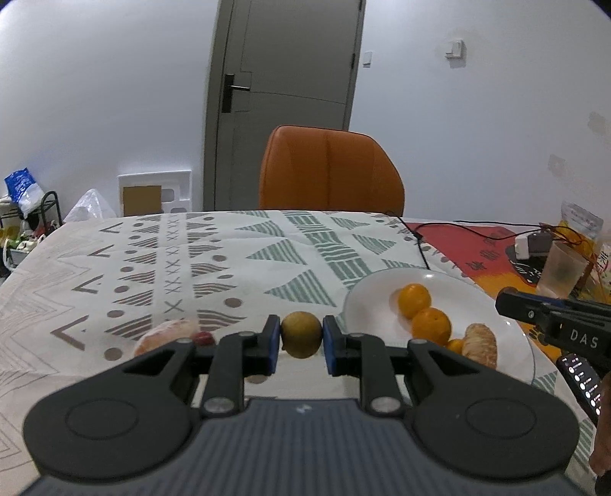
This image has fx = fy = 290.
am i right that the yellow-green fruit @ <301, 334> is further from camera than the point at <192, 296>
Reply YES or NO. NO
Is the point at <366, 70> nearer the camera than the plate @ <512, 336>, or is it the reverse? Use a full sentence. Between the point at <366, 70> and the plate @ <512, 336>, the one closer to the camera is the plate @ <512, 336>.
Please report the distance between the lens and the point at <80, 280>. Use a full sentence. In camera coordinates, the point at <80, 280> has a depth of 27.4 centimeters.
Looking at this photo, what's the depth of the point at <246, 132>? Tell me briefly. The camera depth at the point at <246, 132> is 153.7 centimeters.
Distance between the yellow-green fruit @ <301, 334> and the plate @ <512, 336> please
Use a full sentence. The real-world distance between the yellow-green fruit @ <301, 334> and the plate @ <512, 336> is approximately 26.1 centimeters.
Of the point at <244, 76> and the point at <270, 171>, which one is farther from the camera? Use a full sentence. Ranking the point at <270, 171> and the point at <244, 76> by depth, the farther comes out as the point at <244, 76>.
